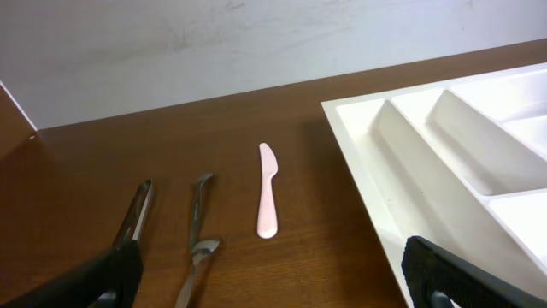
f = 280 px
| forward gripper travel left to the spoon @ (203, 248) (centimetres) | 15 |
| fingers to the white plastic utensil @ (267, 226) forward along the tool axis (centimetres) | 17 |
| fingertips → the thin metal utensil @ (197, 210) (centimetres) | 27 |
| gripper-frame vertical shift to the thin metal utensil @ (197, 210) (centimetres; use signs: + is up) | -14 |
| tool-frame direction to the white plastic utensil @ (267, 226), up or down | down |
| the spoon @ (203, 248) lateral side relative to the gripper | left |
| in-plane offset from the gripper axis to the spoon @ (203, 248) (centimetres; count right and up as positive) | -7, -14 |
